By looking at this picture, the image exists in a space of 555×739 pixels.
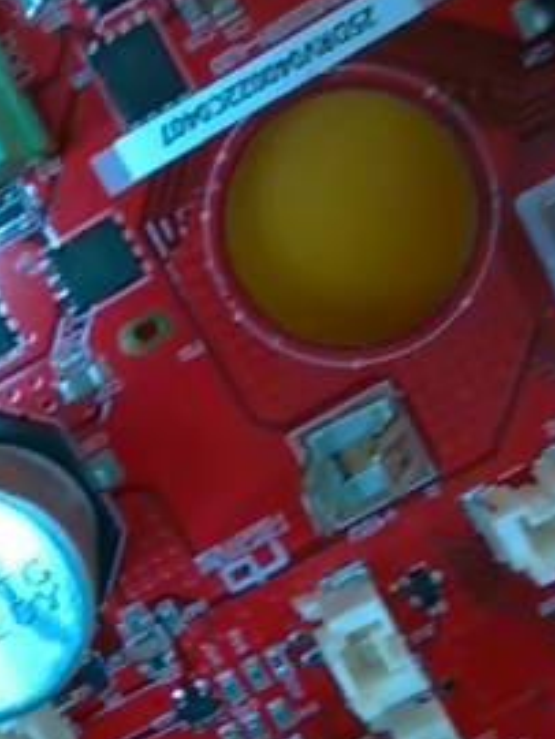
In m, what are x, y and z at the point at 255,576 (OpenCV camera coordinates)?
(-0.002, 0.016, 0.083)

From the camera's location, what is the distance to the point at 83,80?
7.7 centimetres

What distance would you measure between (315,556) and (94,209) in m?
0.031

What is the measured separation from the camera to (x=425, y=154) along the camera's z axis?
0.084m

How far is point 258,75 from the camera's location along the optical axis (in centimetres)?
7.8

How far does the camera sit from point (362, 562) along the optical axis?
0.084 m

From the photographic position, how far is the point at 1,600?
64mm

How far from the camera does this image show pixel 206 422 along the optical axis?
0.267 ft

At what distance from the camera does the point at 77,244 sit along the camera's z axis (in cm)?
7.9

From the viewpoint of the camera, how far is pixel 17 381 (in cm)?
7.9

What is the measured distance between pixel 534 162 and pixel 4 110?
0.126 ft

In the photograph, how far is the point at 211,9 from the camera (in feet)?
0.253

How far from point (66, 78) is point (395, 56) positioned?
0.91 inches

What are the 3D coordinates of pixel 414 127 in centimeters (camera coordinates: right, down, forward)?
(1.0, -1.8, 8.4)

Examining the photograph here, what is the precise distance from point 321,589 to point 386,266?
2.5cm

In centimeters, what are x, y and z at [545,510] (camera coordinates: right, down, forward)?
(1.9, 1.0, 7.8)
